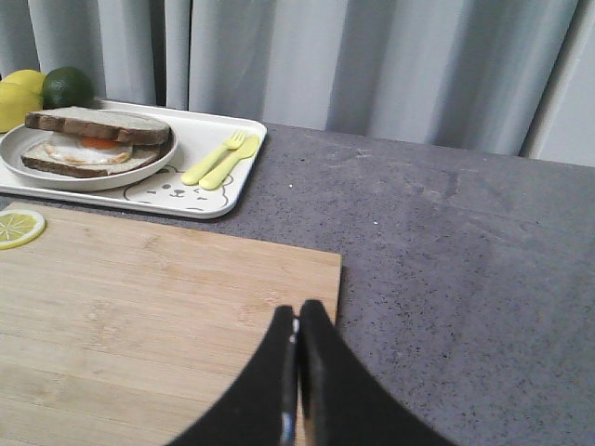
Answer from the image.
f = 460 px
Prompt: Let me know the depth of the spot at column 380, row 59. [cm] Number only.
Response: 70

Prompt: Determine whether the spot at column 106, row 257 is positioned farther from the camera than the spot at column 381, row 165. True or false?
Response: False

Prompt: I need to know which is nearer the camera, the spot at column 538, row 101 or the spot at column 509, row 329.
Response: spot at column 509, row 329

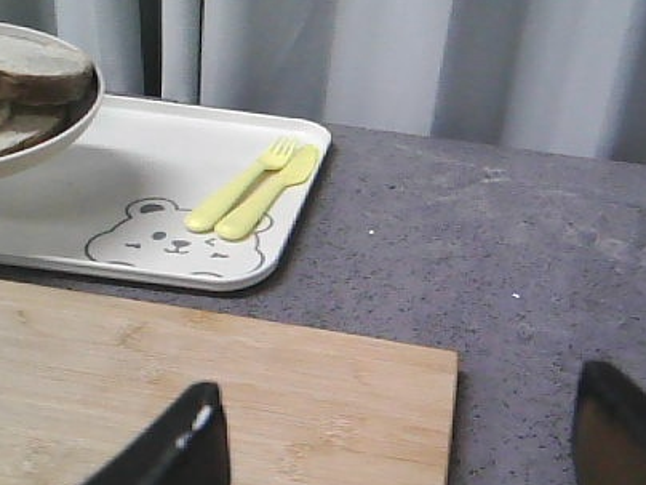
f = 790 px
Prompt: Let me know the depth of the spot at column 91, row 396. [cm] Number only.
Response: 39

Prompt: Determine whether the spot at column 35, row 138 is positioned farther from the camera than the spot at column 224, row 132. True or false?
Response: False

Prompt: I need to know which is nearer the camera, the spot at column 544, row 432 or the spot at column 499, row 213.
Response: spot at column 544, row 432

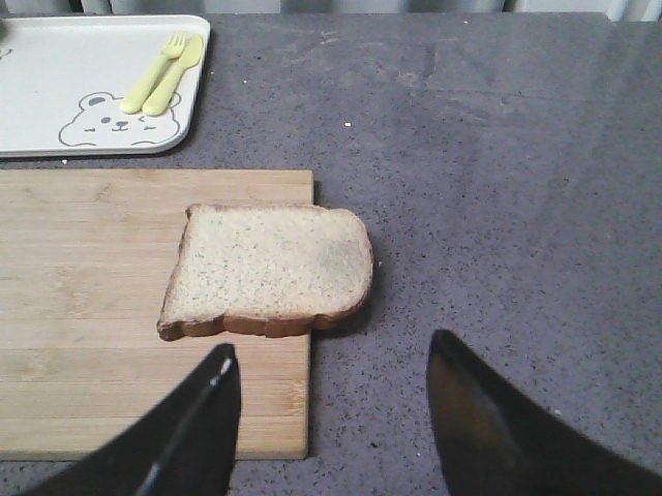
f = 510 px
Prompt: Let me know the depth of the spot at column 453, row 321. [cm] Number only.
Response: 36

Prompt: Determine whether the spot at column 585, row 133 is positioned farther from the camera than the spot at column 636, row 240. True or false?
Response: True

Prompt: I need to know which is nearer the camera, the spot at column 603, row 20 or the spot at column 469, row 313.
Response: spot at column 469, row 313

